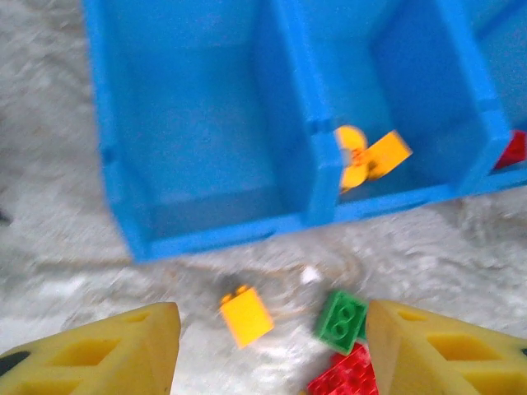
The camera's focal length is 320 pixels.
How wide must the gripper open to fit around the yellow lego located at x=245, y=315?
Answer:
0.035 metres
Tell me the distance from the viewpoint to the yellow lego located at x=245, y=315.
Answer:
0.273 metres
